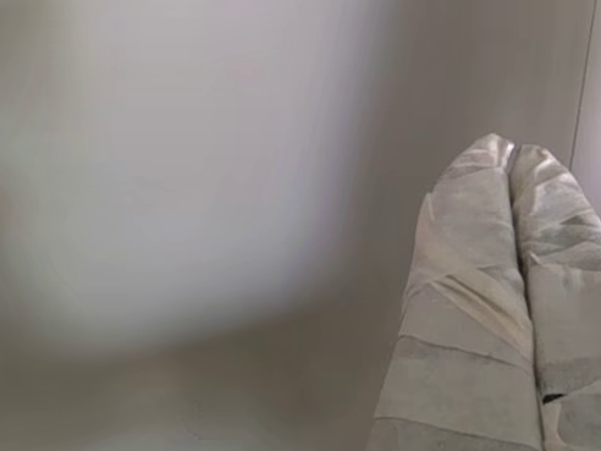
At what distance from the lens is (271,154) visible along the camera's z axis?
17.67 inches

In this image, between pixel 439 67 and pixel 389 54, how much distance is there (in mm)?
35

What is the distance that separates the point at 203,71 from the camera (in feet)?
1.31

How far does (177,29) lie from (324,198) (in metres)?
0.15

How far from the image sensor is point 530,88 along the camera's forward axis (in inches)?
19.22

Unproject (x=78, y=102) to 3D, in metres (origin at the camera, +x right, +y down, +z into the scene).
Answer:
(-0.099, -0.057, 0.389)

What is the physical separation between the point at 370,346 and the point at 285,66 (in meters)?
0.26

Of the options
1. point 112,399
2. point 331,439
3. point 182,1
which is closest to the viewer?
point 182,1

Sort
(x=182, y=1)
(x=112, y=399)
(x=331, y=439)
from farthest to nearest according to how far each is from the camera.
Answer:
(x=331, y=439)
(x=112, y=399)
(x=182, y=1)

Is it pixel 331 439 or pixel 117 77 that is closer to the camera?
pixel 117 77

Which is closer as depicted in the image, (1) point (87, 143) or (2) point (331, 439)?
(1) point (87, 143)

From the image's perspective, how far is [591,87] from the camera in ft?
1.67

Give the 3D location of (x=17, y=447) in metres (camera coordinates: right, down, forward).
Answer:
(-0.171, 0.136, 0.536)

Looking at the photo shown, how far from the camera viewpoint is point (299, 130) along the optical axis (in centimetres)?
44.5

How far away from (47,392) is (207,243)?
13.5cm

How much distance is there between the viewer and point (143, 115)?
406 millimetres

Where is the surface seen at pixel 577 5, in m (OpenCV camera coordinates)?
(0.163, -0.131, 0.456)

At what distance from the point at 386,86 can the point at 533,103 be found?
0.11 m

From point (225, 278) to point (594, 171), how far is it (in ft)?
0.91

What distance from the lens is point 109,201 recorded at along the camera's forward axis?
432mm

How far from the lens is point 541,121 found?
0.51 metres

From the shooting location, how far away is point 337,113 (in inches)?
17.58
